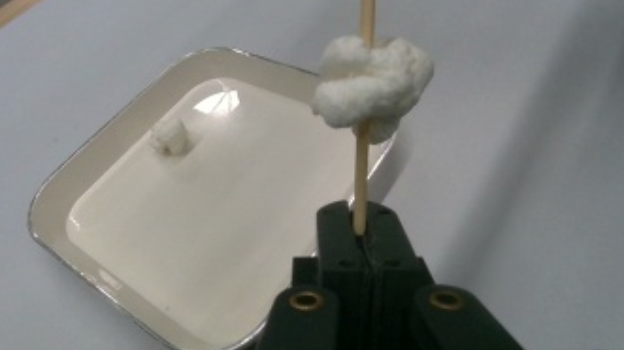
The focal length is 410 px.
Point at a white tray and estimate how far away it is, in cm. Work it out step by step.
Pixel: (181, 230)
Edge pixels: (115, 301), (300, 71)
Size in the image = √((300 - 115)² + (301 - 71)²) = 295 px
Physical size ≈ 15.0 cm
Depth = focal length × physical size / size in the image = 410 × 15.0 / 295 = 20.8 cm
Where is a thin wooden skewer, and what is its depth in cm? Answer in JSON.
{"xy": [364, 132], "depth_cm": 9.7}
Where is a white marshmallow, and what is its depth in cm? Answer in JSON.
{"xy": [376, 78], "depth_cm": 8.8}
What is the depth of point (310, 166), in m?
0.211
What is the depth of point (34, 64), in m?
0.314
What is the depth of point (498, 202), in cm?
18.4
